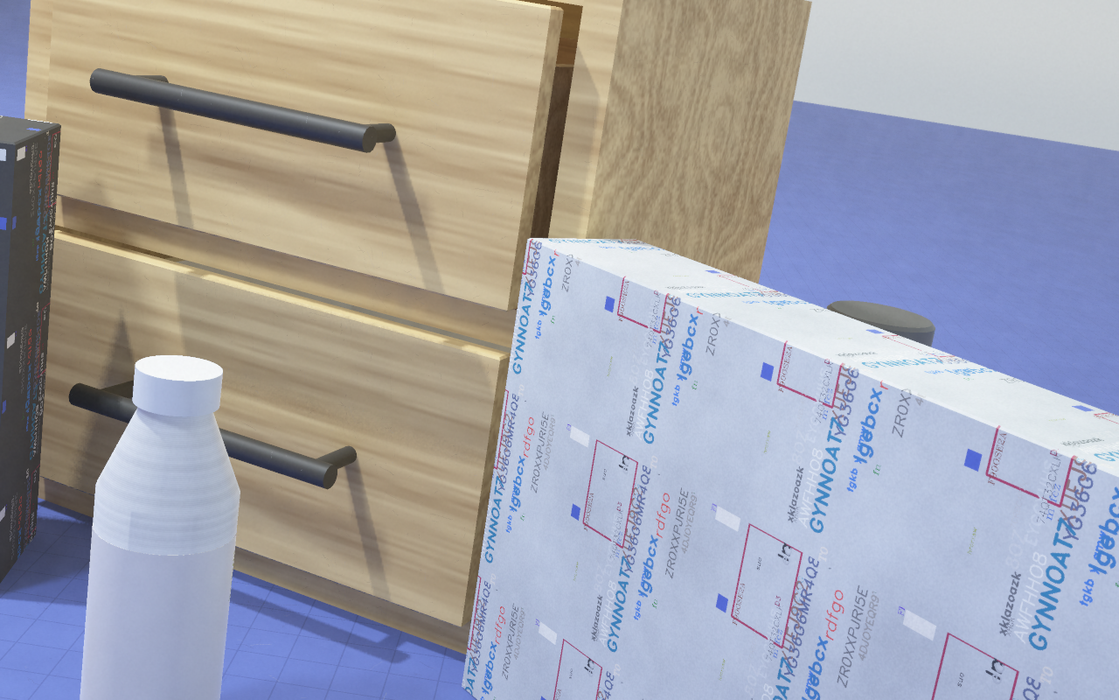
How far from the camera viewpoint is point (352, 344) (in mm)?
632

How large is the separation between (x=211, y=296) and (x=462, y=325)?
126 millimetres

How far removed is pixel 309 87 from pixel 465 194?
3.46 inches

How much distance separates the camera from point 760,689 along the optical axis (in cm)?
47.6

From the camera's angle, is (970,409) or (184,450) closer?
(970,409)

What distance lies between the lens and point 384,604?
0.664 metres

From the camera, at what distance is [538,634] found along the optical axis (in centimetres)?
57.3

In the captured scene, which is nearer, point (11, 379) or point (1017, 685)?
point (1017, 685)

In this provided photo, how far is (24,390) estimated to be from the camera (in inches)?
25.42

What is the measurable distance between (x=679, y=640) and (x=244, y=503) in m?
0.256

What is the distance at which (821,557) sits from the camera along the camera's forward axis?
1.483 feet

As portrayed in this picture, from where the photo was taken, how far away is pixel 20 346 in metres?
0.629

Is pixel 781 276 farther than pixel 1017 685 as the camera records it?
Yes

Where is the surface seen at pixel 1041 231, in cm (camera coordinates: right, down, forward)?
(83.8, -20.6, 248.1)

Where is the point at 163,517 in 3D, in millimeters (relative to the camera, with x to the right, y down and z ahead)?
(-136, 58, 491)

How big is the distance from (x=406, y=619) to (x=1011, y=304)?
1255 mm

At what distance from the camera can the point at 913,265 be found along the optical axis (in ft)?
6.273
